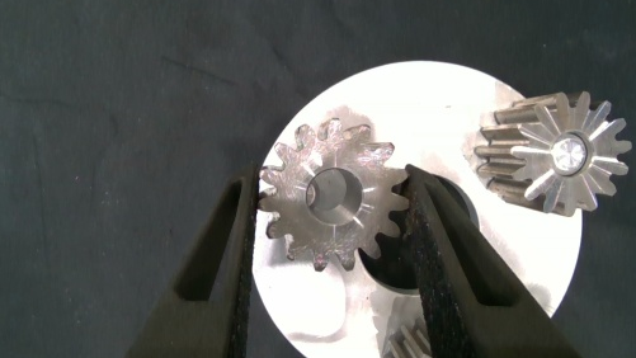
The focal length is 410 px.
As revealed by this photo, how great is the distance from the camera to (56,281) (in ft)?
0.539

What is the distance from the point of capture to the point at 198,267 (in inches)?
3.33

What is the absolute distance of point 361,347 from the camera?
171 millimetres

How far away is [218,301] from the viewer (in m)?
0.074

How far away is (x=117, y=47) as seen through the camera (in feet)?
0.523

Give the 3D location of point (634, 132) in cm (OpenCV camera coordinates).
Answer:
(13.5, -2.0, 18.4)

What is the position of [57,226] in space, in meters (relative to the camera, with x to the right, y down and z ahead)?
(-0.107, 0.020, 0.162)

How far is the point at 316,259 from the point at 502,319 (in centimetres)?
5.3

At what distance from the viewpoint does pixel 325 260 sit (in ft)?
0.382

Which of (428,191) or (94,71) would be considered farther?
(94,71)

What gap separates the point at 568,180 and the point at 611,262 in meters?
0.072

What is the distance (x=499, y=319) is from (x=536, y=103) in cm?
9.9

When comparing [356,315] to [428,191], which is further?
[356,315]

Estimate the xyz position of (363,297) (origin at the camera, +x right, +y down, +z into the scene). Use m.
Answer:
(0.019, 0.049, 0.169)

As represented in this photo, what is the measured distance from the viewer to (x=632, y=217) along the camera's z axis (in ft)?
0.614

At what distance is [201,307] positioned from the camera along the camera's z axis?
0.239ft

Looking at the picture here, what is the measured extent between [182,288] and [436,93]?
12.6 centimetres

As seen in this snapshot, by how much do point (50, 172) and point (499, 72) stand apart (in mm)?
189

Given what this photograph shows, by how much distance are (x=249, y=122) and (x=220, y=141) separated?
0.046ft

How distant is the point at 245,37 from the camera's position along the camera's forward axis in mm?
164
